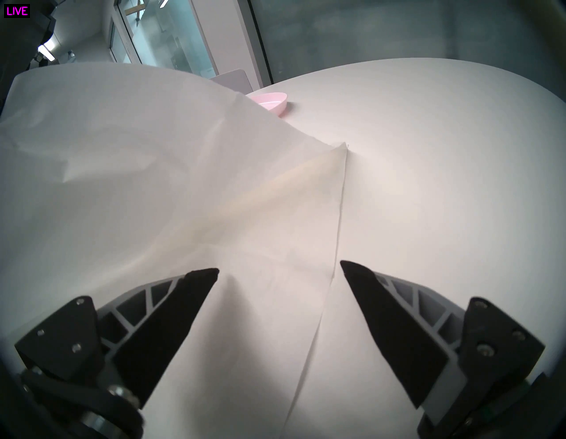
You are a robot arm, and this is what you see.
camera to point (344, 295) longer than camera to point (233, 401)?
Yes
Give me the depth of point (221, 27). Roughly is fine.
1.09 m
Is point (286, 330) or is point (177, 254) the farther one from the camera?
Point (177, 254)
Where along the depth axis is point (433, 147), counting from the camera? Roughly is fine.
0.19 m
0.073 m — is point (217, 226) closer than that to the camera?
No
